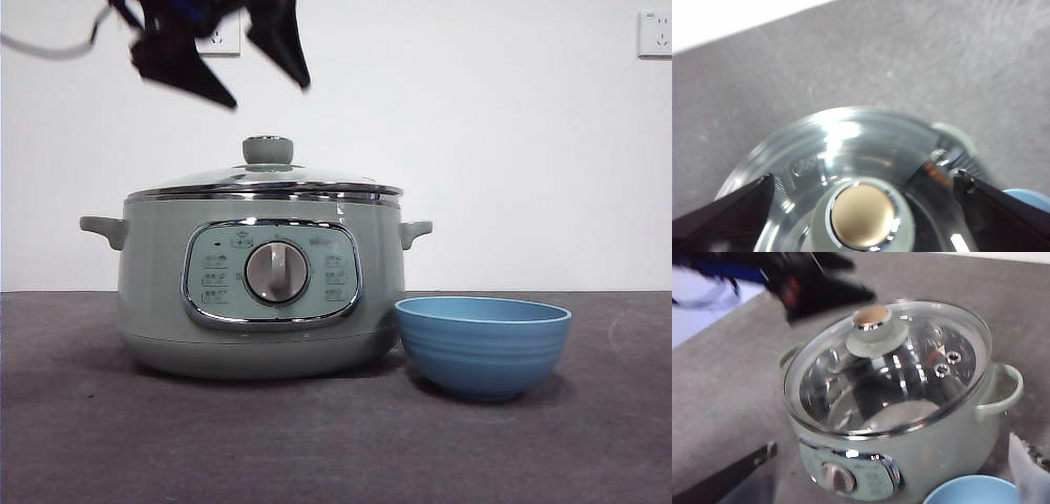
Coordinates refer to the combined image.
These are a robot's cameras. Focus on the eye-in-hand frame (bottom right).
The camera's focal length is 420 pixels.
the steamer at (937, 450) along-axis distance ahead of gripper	239 mm
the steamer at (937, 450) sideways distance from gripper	right: 38 mm
